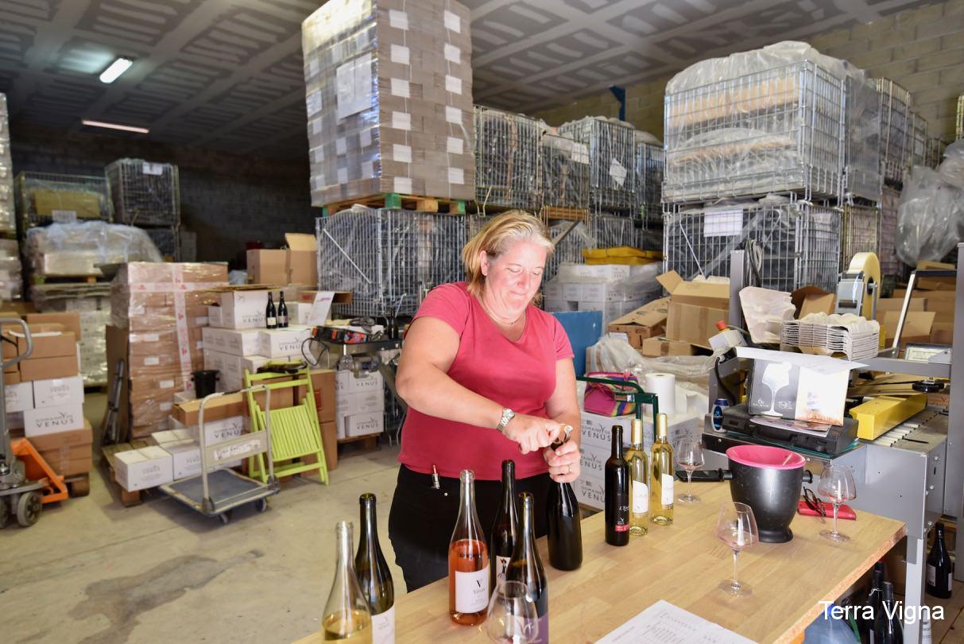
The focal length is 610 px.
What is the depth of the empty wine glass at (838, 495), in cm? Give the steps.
Opposite edges: (841, 466), (829, 539)
True size ~ 20.2 cm
Apparent size = sqrt((841 - 829)**2 + (539 - 466)**2) = 74 px
Distance from the camera = focal length * true size / apparent size = 610 * 20.2 / 74 = 166.5 cm
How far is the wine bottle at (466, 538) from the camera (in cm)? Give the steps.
Opposite edges: (466, 470), (470, 625)
True size ~ 30.8 cm
Apparent size = sqrt((470 - 466)**2 + (625 - 470)**2) = 155 px
Distance from the camera = focal length * true size / apparent size = 610 * 30.8 / 155 = 121.2 cm
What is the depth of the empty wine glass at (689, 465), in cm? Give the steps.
Opposite edges: (689, 436), (692, 503)
True size ~ 20.7 cm
Apparent size = sqrt((692 - 689)**2 + (503 - 436)**2) = 67 px
Distance from the camera = focal length * true size / apparent size = 610 * 20.7 / 67 = 188.5 cm
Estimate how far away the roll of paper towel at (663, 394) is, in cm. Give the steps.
Opposite edges: (668, 373), (668, 417)
True size ~ 23.3 cm
Apparent size = 417 - 373 = 44 px
Distance from the camera = focal length * true size / apparent size = 610 * 23.3 / 44 = 323.0 cm
